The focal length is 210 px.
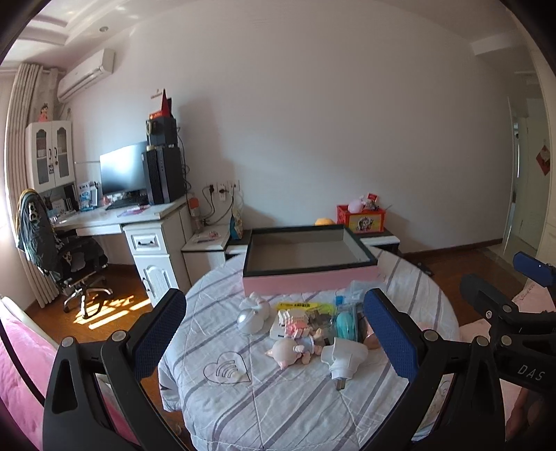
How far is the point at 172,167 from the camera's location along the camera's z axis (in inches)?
50.20

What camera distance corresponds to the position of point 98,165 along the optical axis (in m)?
1.474

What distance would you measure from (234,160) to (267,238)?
1.046 metres

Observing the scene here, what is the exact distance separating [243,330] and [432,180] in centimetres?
200.2

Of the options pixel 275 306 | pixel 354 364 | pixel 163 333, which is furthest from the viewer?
pixel 275 306

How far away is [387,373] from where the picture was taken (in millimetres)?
212

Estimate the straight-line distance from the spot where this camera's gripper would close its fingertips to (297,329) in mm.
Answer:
182

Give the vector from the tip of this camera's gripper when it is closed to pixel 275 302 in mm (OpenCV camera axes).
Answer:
(5, 108, 265)

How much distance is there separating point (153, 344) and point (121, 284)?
2108mm

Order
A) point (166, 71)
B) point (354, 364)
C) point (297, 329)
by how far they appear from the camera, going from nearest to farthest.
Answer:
point (354, 364), point (297, 329), point (166, 71)

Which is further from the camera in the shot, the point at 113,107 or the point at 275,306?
the point at 113,107

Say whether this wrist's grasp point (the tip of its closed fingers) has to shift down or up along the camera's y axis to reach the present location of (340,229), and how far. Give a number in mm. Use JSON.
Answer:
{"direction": "up", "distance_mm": 30}

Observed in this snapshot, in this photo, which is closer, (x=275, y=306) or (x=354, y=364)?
(x=354, y=364)

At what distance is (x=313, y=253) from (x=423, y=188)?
5.314 ft

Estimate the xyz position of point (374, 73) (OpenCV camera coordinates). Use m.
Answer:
(0.815, -1.253, 1.243)

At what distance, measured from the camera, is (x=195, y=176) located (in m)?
1.522

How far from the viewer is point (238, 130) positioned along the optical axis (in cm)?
142.1

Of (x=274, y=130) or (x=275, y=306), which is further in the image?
(x=274, y=130)

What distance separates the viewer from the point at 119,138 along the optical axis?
1.399 metres

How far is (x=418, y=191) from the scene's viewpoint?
1549 millimetres

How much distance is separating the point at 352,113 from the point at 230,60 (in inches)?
39.99

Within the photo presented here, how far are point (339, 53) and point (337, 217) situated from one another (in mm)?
1345

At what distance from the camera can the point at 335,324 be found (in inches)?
11.50

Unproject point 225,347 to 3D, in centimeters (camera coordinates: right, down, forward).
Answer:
(-7.4, 18.5, 28.8)

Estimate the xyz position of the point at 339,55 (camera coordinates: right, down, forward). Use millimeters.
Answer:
(522, -1356, 1207)

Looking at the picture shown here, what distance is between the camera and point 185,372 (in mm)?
240

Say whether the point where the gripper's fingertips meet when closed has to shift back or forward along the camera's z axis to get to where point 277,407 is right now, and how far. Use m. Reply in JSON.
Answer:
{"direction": "forward", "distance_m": 0.059}
